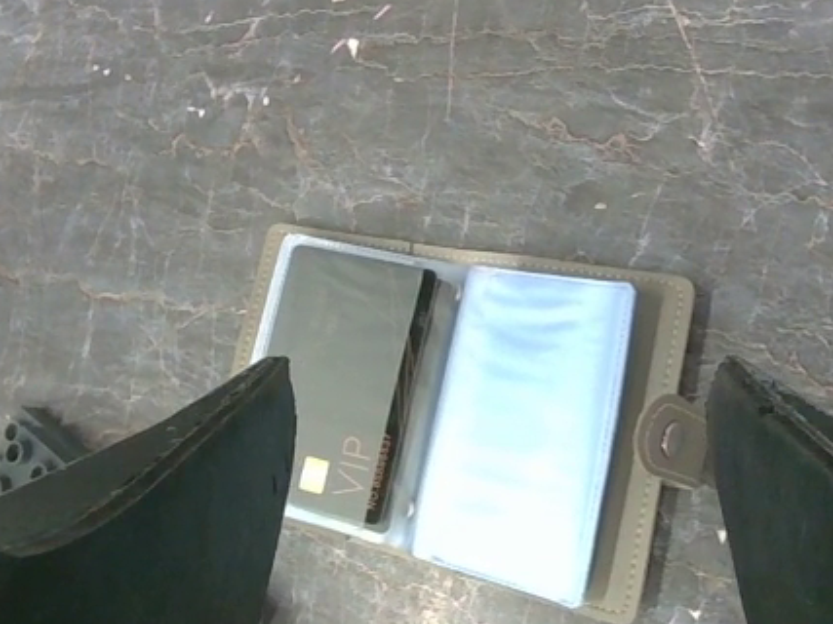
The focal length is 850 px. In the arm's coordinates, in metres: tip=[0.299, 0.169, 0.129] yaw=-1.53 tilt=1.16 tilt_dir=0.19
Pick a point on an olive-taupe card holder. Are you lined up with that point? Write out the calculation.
Olive-taupe card holder: pixel (654, 422)
Where the gripper would land if lowered straight down: (620, 416)
Offset right in the image ~ 0.011 m
Offset up in the image ~ -0.002 m
Image right, in the arm's axes = (cos(yaw), sin(yaw)) = (cos(-1.53), sin(-1.53)) = (0.041, -0.999)
Image up, in the arm's axes = (-sin(yaw), cos(yaw)) = (0.999, 0.041)
Move = offset right * image right + offset up * image up = 0.011 * (0.041, -0.999) + (-0.002) * (0.999, 0.041) = (-0.002, -0.011) m
Target = tip + move = (0.299, 0.169) + (-0.002, -0.011) = (0.297, 0.158) m
Distance to move = sqrt((-0.002)**2 + (-0.011)**2) = 0.011 m
Lined up (within 0.02 m)? 0.011 < 0.02, so yes
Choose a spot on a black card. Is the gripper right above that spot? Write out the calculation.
Black card: pixel (356, 303)
Where the gripper would land if lowered straight down: (620, 416)
Offset right in the image ~ -0.090 m
Offset up in the image ~ 0.041 m
Image right, in the arm's axes = (cos(yaw), sin(yaw)) = (cos(-1.53), sin(-1.53)) = (0.041, -0.999)
Image up, in the arm's axes = (-sin(yaw), cos(yaw)) = (0.999, 0.041)
Move = offset right * image right + offset up * image up = -0.090 * (0.041, -0.999) + 0.041 * (0.999, 0.041) = (0.037, 0.092) m
Target = tip + move = (0.299, 0.169) + (0.037, 0.092) = (0.336, 0.261) m
Distance to move = sqrt(0.037**2 + 0.092**2) = 0.099 m
Lined up (within 0.02 m)? 0.099 >= 0.02, so no
